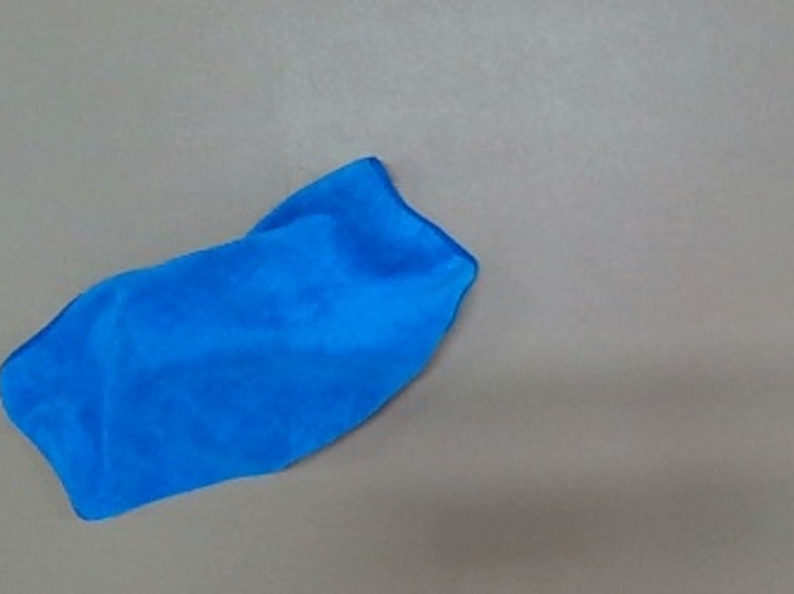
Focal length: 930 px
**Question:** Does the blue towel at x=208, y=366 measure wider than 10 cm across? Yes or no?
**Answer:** yes

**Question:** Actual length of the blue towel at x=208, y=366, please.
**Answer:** ~29.0 cm

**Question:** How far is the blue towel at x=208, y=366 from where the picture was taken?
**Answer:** ~55.1 cm

